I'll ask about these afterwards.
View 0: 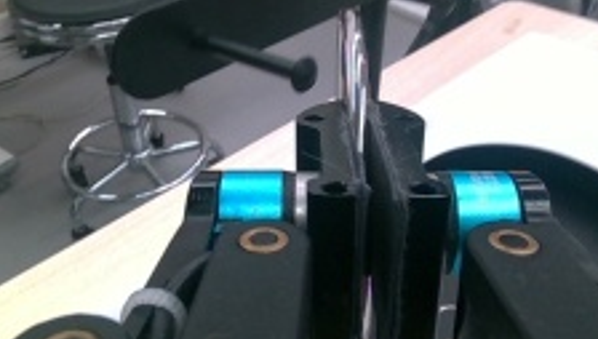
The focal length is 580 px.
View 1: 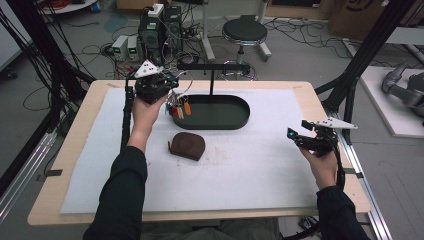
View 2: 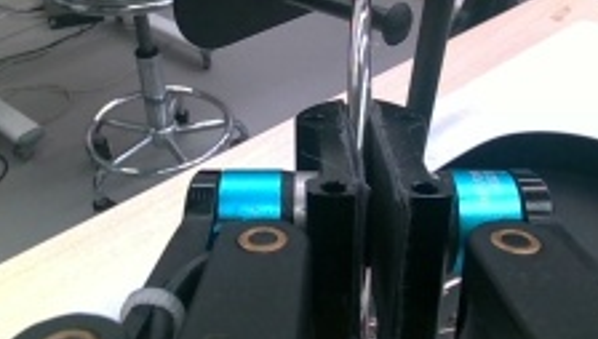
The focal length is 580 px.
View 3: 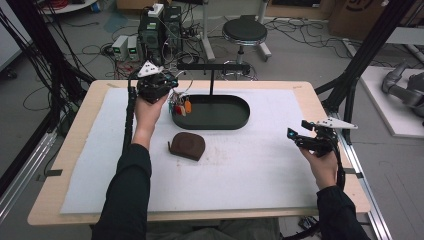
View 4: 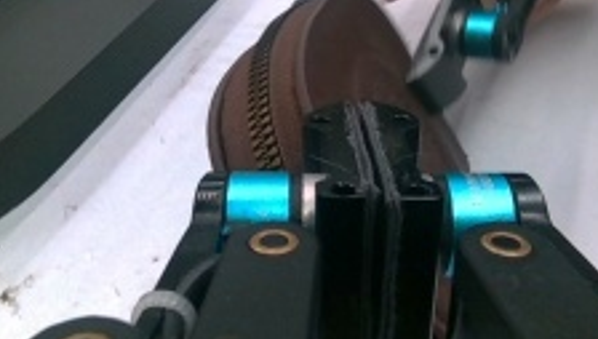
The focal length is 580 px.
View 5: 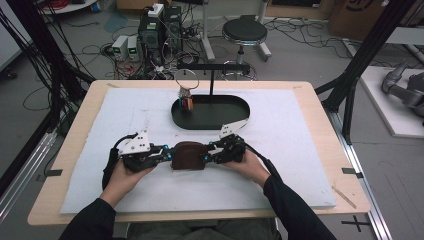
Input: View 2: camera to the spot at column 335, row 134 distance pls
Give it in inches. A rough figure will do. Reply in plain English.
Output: That's 4 in.
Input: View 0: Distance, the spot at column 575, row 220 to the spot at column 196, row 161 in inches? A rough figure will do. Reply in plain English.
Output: Somewhere around 44 in.
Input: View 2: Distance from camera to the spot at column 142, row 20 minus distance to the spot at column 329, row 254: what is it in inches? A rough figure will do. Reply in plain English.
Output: 40 in more distance.
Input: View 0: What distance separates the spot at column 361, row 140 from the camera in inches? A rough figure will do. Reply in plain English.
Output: Maybe 4 in.
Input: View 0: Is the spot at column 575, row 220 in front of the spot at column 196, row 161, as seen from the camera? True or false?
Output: true
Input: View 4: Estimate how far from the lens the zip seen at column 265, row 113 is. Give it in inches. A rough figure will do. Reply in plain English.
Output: Approximately 6 in.
